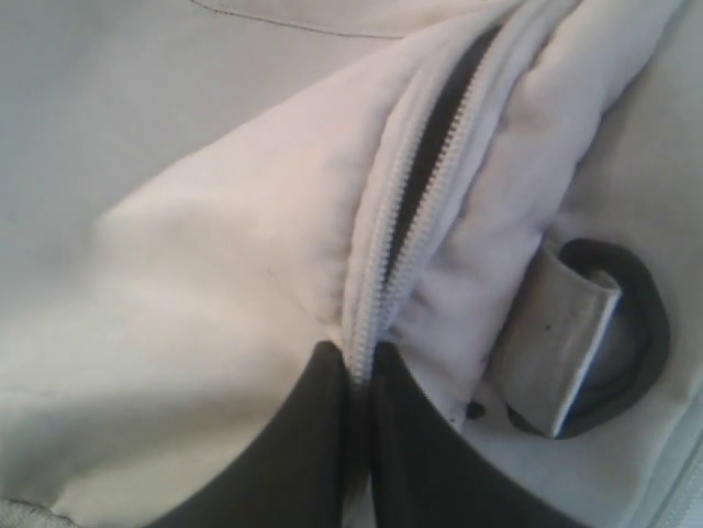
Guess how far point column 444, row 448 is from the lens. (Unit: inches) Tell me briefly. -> Roughly 3.0 inches from the viewpoint.
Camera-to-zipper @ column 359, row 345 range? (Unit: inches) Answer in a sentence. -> That's 4.2 inches.
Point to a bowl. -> I can't see the bowl here.
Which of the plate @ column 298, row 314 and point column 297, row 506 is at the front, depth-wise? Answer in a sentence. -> I'd need a view that shows the plate, and this one doesn't.
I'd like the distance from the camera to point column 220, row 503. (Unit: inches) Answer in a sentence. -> That's 2.5 inches.
